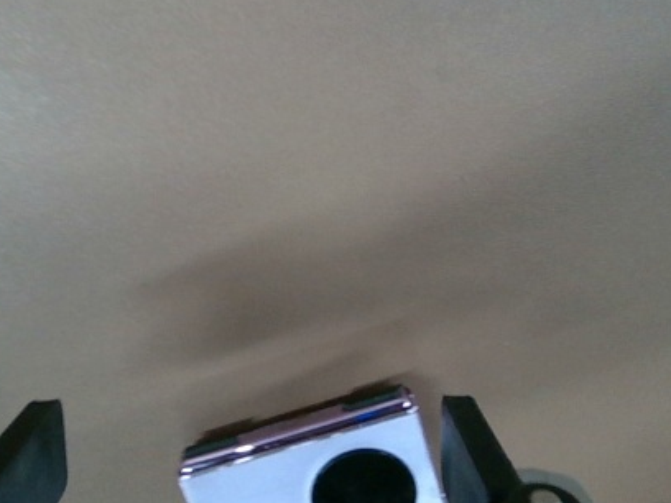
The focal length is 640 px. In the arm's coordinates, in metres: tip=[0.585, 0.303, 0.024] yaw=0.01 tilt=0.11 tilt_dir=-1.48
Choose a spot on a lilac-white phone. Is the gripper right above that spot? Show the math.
Lilac-white phone: pixel (316, 492)
Going straight down, the gripper lands at: (261, 353)
Offset right in the image ≈ 0.016 m
Offset up in the image ≈ -0.039 m
Image right, in the arm's axes = (cos(yaw), sin(yaw)) = (cos(0.01), sin(0.01)) = (1.000, 0.010)
Image up, in the arm's axes = (-sin(yaw), cos(yaw)) = (-0.010, 1.000)
Move = offset right × image right + offset up × image up = 0.016 × (1.000, 0.010) + (-0.039) × (-0.010, 1.000) = (0.016, -0.039) m
Goal = tip + move = (0.585, 0.303) + (0.016, -0.039) = (0.601, 0.264) m
Length of the move = √(0.016² + (-0.039)²) = 0.042 m
Lined up (within 0.02 m)? 0.042 ≥ 0.02, so no
